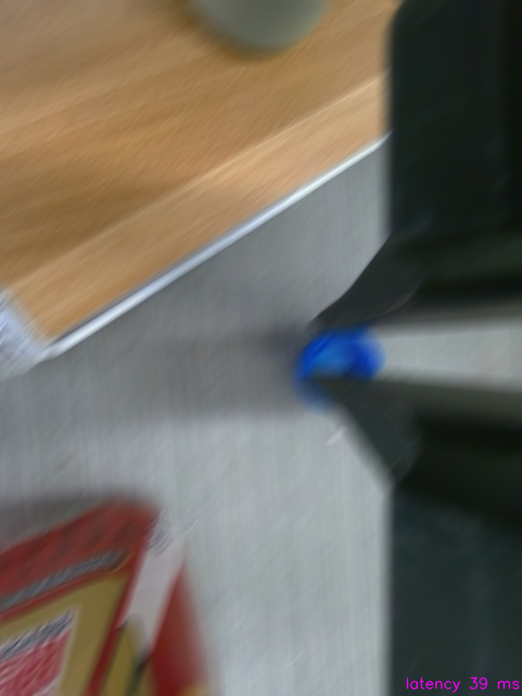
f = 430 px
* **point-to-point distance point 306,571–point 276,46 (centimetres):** 19.4
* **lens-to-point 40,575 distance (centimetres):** 11.0
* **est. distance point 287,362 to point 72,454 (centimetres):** 8.4
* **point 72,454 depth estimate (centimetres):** 14.3
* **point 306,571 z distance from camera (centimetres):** 17.3
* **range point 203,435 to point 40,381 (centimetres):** 5.9
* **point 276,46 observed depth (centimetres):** 13.9
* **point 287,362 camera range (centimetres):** 16.7
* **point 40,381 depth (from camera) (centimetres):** 13.9
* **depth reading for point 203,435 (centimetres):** 15.8
